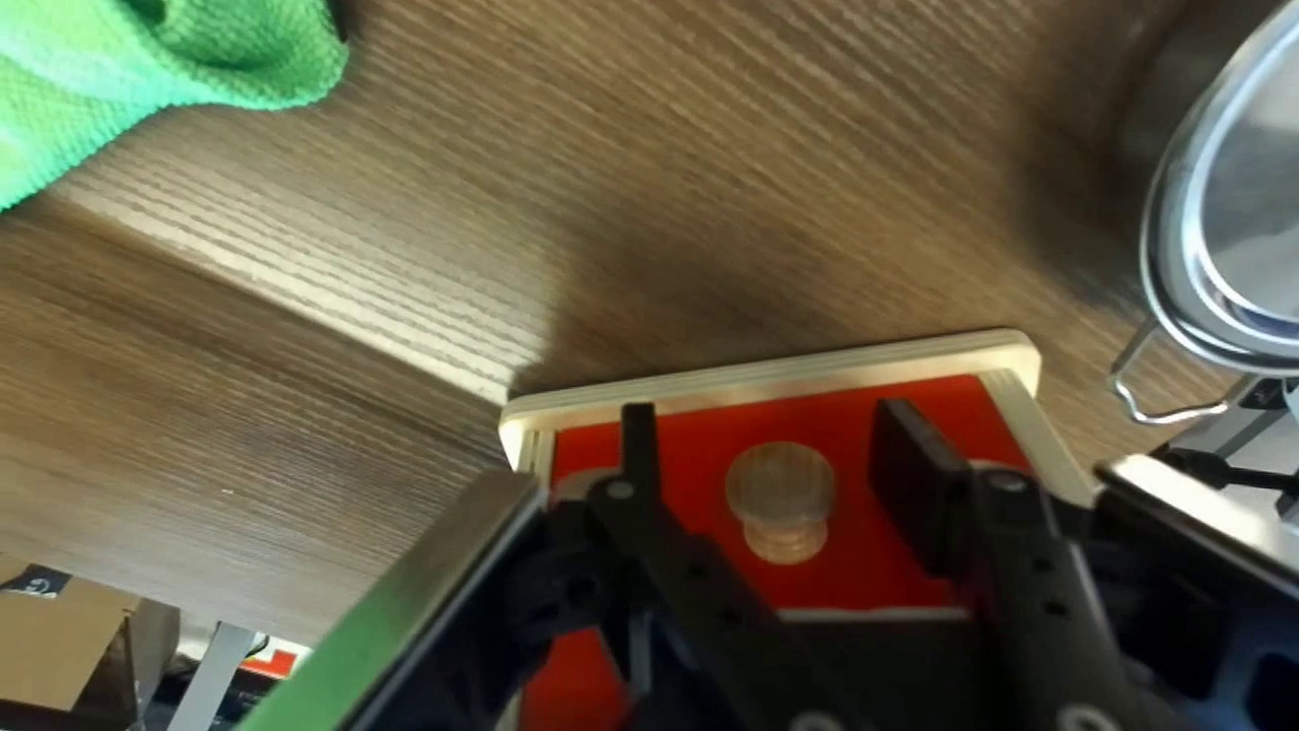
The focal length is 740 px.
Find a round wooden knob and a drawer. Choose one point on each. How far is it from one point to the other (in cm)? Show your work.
Round wooden knob: at (779, 492), depth ≈ 17.6 cm
Drawer: at (699, 458), depth ≈ 19.3 cm
Offset across the image ≈ 1.9 cm
Depth offset = 19.3 - 17.6 = 1.7 cm
Total distance = sqrt(offset across the image^2 + depth offset^2) = sqrt(1.9^2 + 1.7^2) = 2.5 cm
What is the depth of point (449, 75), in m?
0.166
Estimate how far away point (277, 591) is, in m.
0.292
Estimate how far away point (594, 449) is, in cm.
20.3
